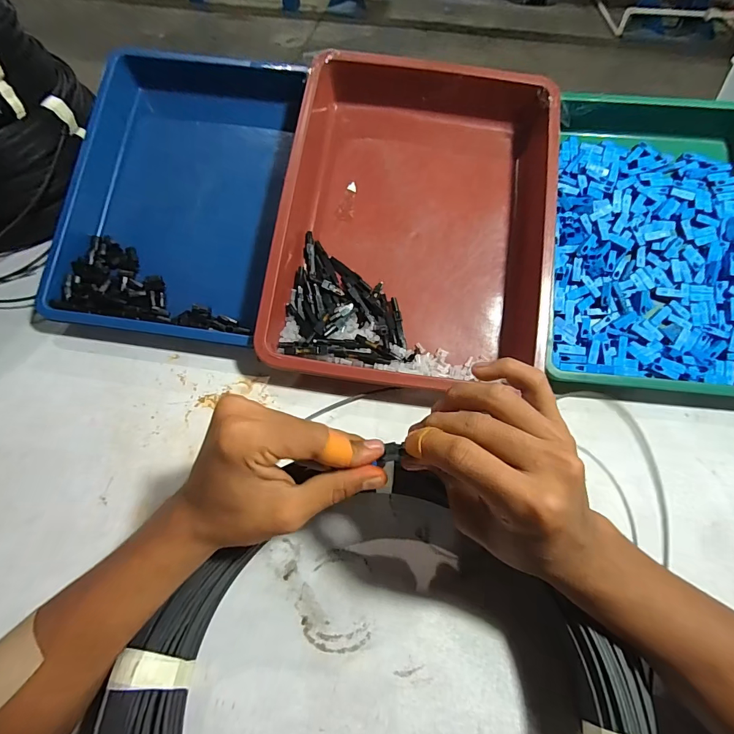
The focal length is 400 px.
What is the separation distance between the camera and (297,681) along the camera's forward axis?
0.263m

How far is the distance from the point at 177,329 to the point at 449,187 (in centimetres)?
33.1

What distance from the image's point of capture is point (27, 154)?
0.436 meters

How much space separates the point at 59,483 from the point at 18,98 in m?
0.401

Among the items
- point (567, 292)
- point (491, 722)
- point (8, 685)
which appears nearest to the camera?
point (8, 685)

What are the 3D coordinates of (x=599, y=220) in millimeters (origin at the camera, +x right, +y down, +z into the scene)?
(246, -155, 418)

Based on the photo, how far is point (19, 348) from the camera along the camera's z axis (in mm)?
399

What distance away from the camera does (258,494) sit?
211 mm

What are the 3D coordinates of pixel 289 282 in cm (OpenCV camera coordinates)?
(-8.1, -8.8, 41.2)

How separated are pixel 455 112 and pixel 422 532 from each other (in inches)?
18.10

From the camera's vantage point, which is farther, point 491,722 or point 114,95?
point 114,95

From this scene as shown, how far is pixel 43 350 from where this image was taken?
399 mm

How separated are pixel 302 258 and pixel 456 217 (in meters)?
0.177

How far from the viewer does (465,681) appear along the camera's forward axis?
0.872 feet

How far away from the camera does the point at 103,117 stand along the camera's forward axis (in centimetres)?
43.6

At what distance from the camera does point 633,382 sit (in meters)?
0.390

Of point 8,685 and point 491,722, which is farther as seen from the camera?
point 491,722

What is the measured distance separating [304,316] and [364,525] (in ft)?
0.683

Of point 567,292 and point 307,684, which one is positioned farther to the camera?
point 567,292

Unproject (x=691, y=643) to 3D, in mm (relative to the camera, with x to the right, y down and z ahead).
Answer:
(175, 149, 213)

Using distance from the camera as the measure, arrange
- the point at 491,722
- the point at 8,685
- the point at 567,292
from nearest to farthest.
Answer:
the point at 8,685, the point at 491,722, the point at 567,292

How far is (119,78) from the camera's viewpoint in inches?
17.53

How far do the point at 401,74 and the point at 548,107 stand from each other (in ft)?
0.536
